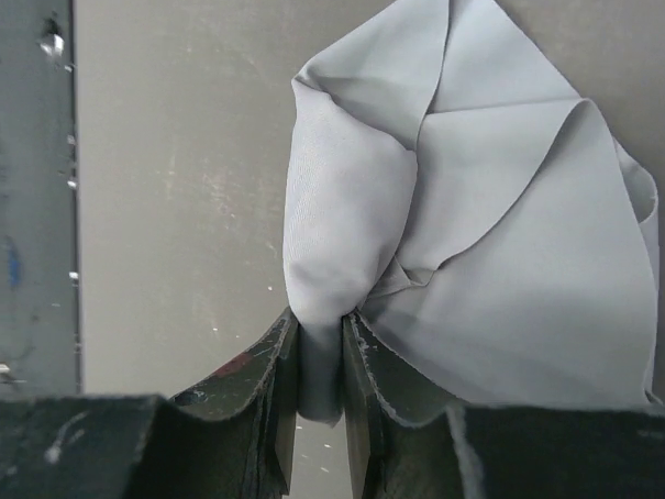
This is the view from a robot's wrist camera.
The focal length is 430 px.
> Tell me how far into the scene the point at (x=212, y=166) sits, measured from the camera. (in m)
Approximately 0.172m.
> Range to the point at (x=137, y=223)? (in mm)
Approximately 205mm.
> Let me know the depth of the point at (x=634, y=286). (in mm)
Approximately 104mm.
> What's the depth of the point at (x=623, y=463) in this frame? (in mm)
Approximately 31mm.
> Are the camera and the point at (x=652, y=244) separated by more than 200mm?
No.
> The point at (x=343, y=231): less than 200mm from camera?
Yes.
